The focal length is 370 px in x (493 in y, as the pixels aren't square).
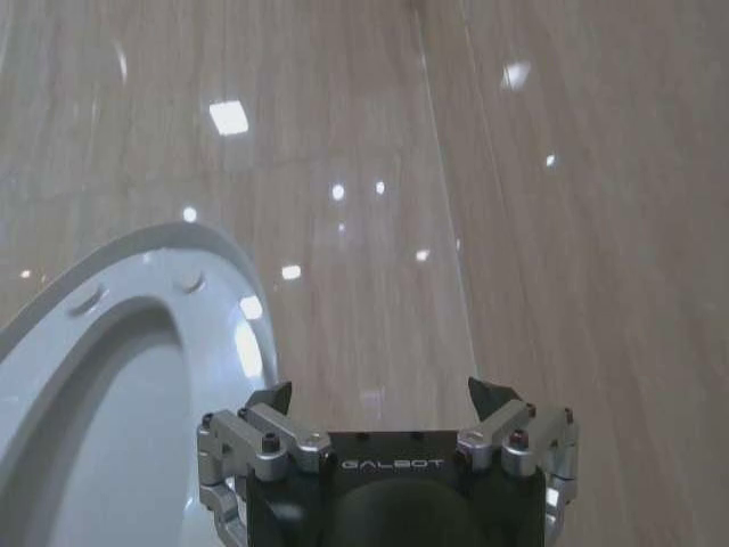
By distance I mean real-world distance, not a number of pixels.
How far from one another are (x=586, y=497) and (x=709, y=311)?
191mm

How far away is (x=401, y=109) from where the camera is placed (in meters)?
0.804

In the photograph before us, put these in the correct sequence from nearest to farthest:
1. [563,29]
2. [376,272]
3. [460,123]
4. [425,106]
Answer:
[563,29], [460,123], [376,272], [425,106]

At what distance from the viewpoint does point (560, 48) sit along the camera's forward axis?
323 mm

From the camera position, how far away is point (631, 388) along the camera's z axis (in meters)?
0.267

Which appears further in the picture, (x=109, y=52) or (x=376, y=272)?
(x=109, y=52)

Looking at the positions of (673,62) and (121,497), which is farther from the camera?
(121,497)

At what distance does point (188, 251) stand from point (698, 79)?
0.477 meters

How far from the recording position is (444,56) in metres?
0.688

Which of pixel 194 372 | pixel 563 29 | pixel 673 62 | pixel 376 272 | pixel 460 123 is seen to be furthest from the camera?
pixel 376 272

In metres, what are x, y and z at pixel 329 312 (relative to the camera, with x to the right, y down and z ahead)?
(-0.075, 0.046, 0.697)

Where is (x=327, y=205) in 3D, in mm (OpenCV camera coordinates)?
(-86, -112, 751)

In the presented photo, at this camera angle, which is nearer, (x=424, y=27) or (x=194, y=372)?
(x=194, y=372)

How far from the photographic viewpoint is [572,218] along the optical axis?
0.325m

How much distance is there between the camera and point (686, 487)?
226 mm

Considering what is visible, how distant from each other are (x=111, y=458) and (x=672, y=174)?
0.517m

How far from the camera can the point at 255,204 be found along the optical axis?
75.4cm

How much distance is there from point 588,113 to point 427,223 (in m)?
0.449

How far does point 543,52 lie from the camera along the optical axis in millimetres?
354

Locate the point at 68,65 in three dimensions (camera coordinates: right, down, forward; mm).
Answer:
(-699, -372, 852)

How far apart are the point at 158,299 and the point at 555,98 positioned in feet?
1.432

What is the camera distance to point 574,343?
1.102ft

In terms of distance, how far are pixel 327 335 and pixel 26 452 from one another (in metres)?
0.418
